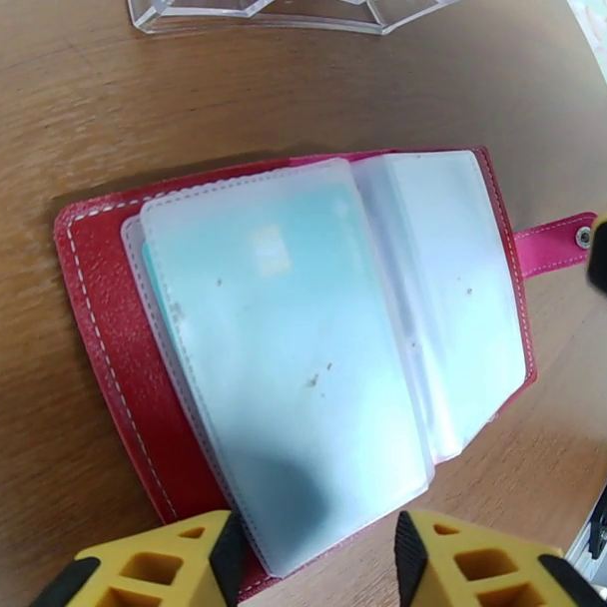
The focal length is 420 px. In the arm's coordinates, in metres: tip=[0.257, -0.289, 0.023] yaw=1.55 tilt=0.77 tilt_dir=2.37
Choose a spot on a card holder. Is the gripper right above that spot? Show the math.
Card holder: pixel (103, 329)
Spot straight below the gripper: (318, 513)
Gap right in the image ≈ -0.048 m
Gap up in the image ≈ 0.045 m
Image right, in the arm's axes = (cos(yaw), sin(yaw)) = (cos(1.55), sin(1.55)) = (0.021, 1.000)
Image up, in the arm's axes = (-sin(yaw), cos(yaw)) = (-1.000, 0.021)
Move = gap right × image right + gap up × image up = -0.048 × (0.021, 1.000) + 0.045 × (-1.000, 0.021) = (-0.046, -0.047) m
Target = tip + move = (0.257, -0.289) + (-0.046, -0.047) = (0.211, -0.336) m
Length of the move = √((-0.046)² + (-0.047)²) = 0.066 m
Lined up (within 0.02 m)? 0.066 ≥ 0.02, so no
